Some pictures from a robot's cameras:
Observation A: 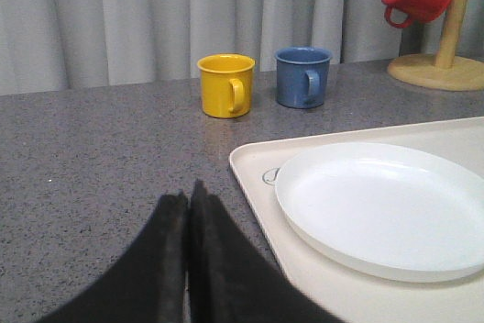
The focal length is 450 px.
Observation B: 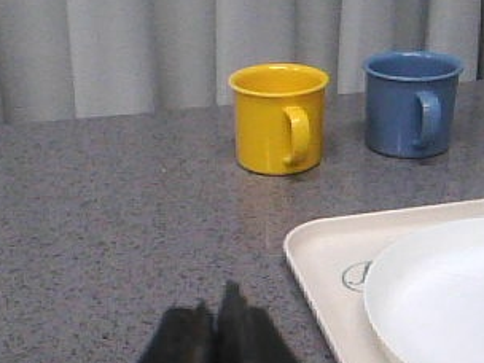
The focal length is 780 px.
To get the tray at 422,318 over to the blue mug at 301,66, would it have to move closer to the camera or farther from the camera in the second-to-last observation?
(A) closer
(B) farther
B
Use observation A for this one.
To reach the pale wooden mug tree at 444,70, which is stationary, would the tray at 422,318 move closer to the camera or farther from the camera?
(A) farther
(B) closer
A
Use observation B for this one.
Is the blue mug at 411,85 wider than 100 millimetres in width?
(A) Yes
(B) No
B
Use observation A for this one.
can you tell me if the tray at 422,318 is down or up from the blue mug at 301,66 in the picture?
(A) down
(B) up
A
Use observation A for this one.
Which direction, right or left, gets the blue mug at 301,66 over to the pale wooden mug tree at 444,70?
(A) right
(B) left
A
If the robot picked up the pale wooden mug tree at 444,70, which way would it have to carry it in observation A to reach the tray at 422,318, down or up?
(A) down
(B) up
A
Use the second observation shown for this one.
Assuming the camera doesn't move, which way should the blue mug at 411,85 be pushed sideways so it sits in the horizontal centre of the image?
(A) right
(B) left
B
